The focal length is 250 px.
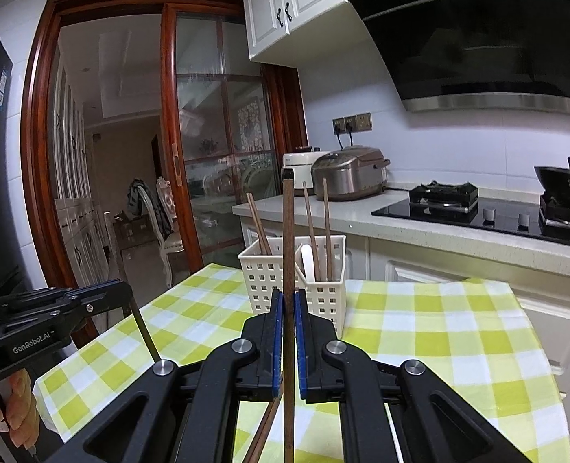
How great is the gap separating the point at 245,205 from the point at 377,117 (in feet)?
2.67

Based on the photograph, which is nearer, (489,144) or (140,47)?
(489,144)

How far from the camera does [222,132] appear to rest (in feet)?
4.40

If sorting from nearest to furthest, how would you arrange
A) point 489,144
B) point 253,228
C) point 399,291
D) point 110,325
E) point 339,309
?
point 339,309 < point 399,291 < point 489,144 < point 253,228 < point 110,325

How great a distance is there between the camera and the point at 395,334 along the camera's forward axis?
347mm

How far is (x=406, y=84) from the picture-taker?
80.9 centimetres

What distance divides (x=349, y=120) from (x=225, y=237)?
3.200 feet

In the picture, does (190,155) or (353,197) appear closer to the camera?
(353,197)

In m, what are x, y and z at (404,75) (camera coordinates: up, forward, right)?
(0.630, 0.781, 0.474)

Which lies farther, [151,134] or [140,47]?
[151,134]

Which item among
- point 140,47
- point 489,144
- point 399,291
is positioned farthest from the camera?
point 140,47

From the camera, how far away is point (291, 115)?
4.969 feet

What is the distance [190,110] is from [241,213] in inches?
25.47

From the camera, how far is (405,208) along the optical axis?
71.9cm

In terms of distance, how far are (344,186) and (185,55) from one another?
1.15 m

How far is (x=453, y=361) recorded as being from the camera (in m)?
0.26

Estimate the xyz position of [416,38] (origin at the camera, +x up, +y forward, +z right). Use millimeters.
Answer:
(709, 615, 476)

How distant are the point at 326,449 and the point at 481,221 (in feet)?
1.98

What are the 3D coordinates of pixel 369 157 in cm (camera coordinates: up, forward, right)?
(30.5, 96.5, 34.7)

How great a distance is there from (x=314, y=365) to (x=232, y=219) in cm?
143.8

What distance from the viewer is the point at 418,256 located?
0.56 meters

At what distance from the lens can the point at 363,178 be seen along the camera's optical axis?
37.95 inches

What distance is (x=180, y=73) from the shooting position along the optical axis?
109.9cm
